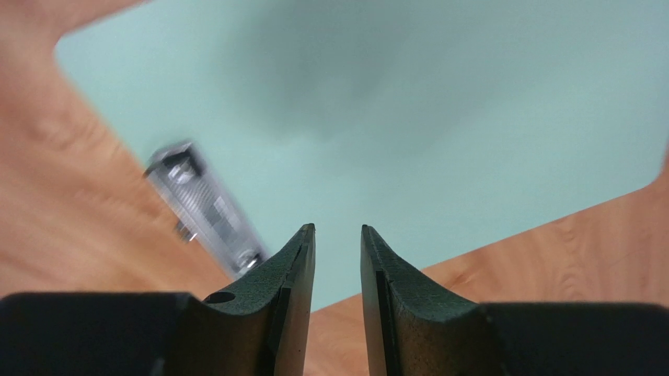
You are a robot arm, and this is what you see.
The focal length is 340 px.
(1) whats closer to the camera the folder at [392, 117] or the surface at [652, 233]
Solution: the folder at [392, 117]
(2) What's the depth of the surface at [471, 266] in this frame?
Solution: about 27.4 cm
(3) Say the depth of the surface at [413, 72].
Solution: about 17.4 cm
(4) If I'm looking through this camera, how far away is the surface at [456, 20]?
Solution: about 16.3 cm
(5) Give me the range from the camera to the surface at [118, 45].
Solution: about 14.4 cm
(6) Between the surface at [118, 45] and the folder at [392, 117], how far is it?
Solution: about 13.3 cm
(7) I'd like to know which is nearer the camera: the surface at [538, 117] or the surface at [544, 262].
Solution: the surface at [538, 117]
